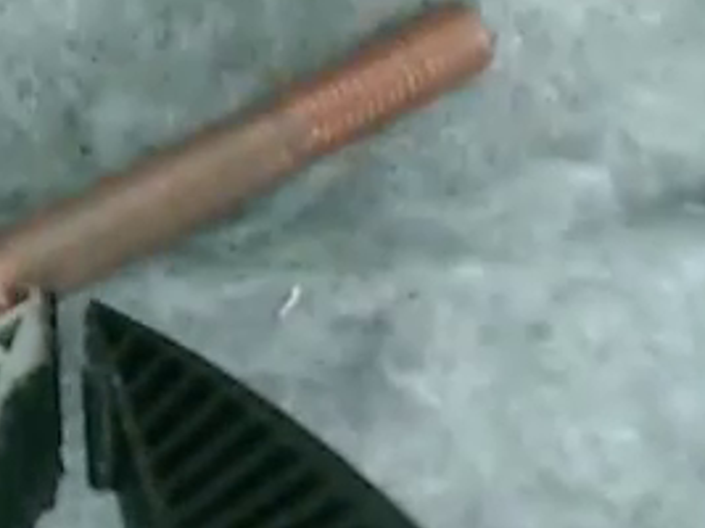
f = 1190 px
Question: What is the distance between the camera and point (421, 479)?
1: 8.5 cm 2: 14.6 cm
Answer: 2: 14.6 cm

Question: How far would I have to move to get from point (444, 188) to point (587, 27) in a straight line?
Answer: 2.6 cm.

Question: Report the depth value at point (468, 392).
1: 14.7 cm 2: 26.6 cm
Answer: 1: 14.7 cm

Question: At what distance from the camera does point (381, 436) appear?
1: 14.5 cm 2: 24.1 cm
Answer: 1: 14.5 cm

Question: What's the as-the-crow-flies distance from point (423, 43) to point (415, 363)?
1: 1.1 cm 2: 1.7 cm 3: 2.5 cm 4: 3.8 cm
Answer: 4: 3.8 cm

